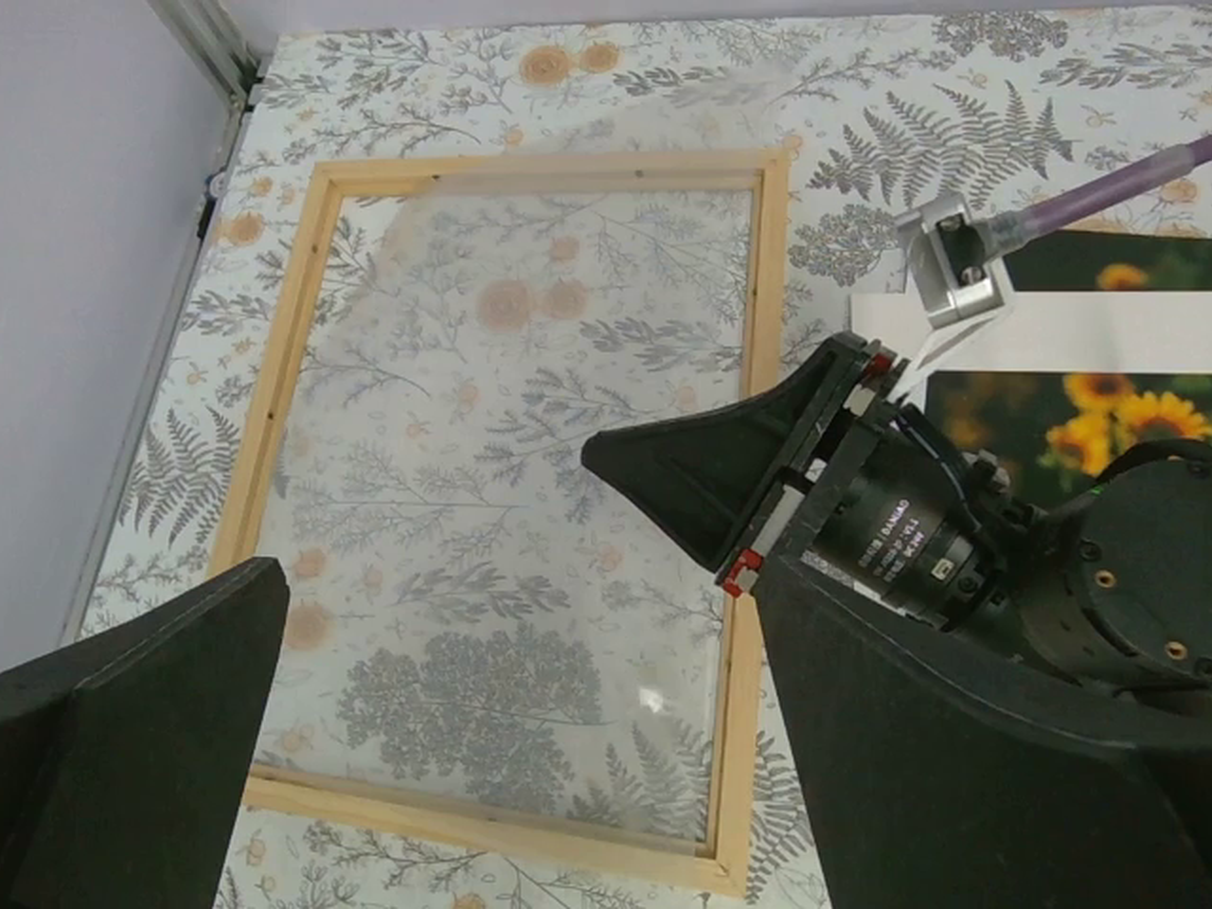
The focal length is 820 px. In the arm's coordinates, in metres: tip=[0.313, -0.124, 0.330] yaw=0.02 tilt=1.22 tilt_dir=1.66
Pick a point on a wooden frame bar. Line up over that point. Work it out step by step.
Wooden frame bar: pixel (703, 866)
Where the gripper would land: (642, 692)
Gap right in the picture ≈ 0.027 m
Gap up in the picture ≈ -0.086 m
Picture right, in the arm's axes = (cos(yaw), sin(yaw)) = (cos(0.02), sin(0.02)) = (1.000, 0.020)
Picture up, in the arm's axes = (-sin(yaw), cos(yaw)) = (-0.020, 1.000)
Move = gap right * picture right + gap up * picture up = 0.027 * (1.000, 0.020) + (-0.086) * (-0.020, 1.000) = (0.029, -0.085) m
New position = tip + move = (0.313, -0.124) + (0.029, -0.085) = (0.342, -0.209) m
Length of the move = sqrt(0.029^2 + (-0.085)^2) = 0.090 m
Lined up to begin with (within 0.02 m)? 0.090 >= 0.02, so no
